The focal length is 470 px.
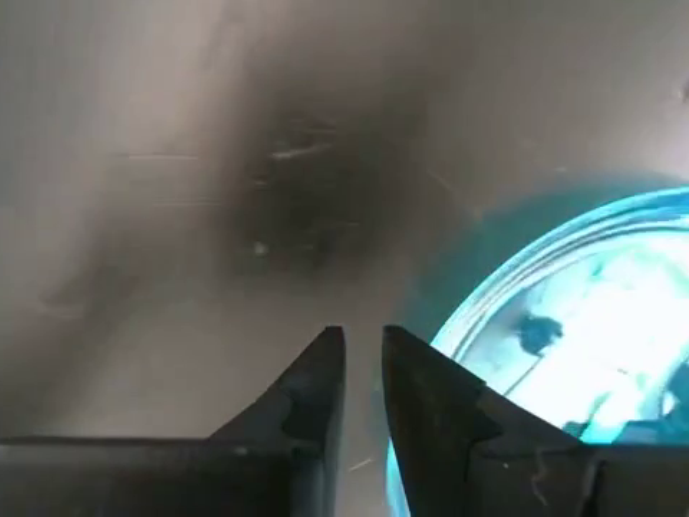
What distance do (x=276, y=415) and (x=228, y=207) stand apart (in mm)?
63

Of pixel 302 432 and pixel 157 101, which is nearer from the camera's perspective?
pixel 302 432

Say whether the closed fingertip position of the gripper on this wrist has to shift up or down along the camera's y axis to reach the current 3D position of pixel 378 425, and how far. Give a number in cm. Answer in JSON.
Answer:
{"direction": "down", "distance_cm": 2.8}

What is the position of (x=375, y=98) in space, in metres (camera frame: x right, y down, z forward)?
(0.007, -0.038, 0.111)

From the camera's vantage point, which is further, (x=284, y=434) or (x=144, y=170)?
(x=144, y=170)

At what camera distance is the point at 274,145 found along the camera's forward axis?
109 mm

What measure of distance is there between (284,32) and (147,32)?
3.0cm

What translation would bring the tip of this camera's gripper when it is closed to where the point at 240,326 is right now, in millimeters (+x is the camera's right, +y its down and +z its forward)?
(-30, -2, 8)

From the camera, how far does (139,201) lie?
10.6 cm

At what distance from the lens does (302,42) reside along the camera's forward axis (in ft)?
0.34

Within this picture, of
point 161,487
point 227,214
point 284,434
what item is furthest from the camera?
point 227,214

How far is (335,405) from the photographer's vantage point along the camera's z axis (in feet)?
0.23

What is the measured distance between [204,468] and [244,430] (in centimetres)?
2.5

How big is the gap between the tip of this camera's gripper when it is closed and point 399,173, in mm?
43

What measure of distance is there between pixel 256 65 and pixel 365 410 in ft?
0.31

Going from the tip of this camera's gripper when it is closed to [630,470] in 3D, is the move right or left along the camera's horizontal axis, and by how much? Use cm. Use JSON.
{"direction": "right", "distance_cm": 1.8}

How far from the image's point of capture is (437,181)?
0.12m

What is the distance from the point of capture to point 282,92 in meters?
0.11

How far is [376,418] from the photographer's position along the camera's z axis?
0.13 m

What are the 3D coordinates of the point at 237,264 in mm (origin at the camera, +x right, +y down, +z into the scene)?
(-27, 2, 116)

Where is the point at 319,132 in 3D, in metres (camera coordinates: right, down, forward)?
(-0.006, -0.030, 0.111)

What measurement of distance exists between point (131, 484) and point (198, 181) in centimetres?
8.3

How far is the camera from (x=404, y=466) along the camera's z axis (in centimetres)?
8.7

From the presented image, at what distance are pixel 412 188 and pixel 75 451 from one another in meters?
0.10

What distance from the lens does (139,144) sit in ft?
0.34

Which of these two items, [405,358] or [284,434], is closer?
[284,434]

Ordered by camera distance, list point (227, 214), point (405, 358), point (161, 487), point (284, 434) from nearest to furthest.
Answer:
point (161, 487) → point (284, 434) → point (405, 358) → point (227, 214)
